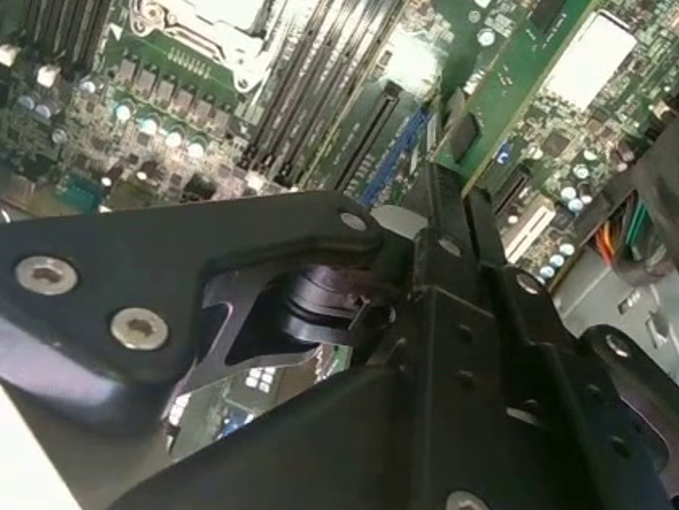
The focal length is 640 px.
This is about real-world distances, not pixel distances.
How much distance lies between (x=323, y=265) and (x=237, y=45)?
9.07 inches

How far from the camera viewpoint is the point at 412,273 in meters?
0.122

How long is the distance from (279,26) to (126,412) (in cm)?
26.6

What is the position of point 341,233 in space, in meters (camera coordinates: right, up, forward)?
(0.000, 0.004, 0.115)

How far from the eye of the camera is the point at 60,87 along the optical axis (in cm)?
34.8

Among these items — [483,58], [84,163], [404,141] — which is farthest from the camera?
[84,163]

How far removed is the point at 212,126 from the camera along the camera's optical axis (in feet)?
1.140

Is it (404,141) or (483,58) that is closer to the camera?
(483,58)

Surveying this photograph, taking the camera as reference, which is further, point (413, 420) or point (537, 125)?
point (537, 125)

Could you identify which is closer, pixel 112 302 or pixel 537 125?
pixel 112 302

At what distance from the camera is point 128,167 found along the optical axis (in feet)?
1.217

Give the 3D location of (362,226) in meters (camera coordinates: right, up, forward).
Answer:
(0.004, 0.005, 0.122)

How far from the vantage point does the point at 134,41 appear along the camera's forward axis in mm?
327

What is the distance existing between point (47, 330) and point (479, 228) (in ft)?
0.333

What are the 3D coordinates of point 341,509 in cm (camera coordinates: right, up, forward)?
(0.0, -2.7, 6.9)

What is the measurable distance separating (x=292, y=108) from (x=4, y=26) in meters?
0.149

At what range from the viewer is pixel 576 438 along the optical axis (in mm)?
83

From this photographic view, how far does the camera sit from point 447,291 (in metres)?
0.112

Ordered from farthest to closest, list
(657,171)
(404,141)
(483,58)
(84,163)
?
(84,163) → (404,141) → (483,58) → (657,171)

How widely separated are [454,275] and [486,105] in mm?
71

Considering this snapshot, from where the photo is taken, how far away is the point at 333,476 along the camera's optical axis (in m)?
0.073

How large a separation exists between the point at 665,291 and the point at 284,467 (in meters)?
0.255

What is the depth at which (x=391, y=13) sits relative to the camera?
0.298 meters
